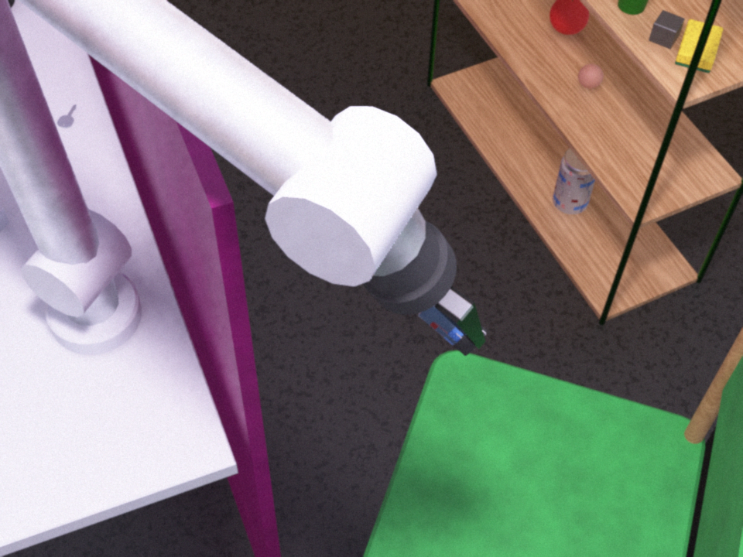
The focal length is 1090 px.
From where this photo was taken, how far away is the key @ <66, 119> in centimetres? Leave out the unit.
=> 170
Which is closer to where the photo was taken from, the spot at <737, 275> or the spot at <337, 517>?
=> spot at <337, 517>
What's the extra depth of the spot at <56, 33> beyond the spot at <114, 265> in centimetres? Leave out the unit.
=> 43
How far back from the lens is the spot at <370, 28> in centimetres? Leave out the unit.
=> 275
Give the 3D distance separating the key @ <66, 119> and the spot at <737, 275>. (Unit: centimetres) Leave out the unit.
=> 143
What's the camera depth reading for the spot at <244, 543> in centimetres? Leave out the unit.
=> 197
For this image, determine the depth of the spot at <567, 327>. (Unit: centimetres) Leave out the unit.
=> 225
